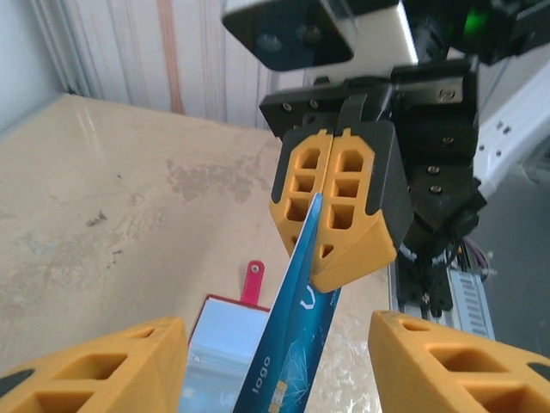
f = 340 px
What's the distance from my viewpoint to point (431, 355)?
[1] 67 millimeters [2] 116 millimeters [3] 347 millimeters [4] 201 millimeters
1
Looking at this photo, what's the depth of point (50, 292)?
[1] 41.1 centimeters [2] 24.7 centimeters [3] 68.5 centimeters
1
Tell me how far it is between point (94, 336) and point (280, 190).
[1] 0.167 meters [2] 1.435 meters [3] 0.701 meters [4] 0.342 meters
4
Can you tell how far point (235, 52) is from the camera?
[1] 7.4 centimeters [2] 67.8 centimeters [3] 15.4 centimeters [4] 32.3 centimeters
2
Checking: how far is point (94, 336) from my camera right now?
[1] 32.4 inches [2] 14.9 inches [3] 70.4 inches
2
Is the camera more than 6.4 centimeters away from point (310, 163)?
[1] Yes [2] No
1
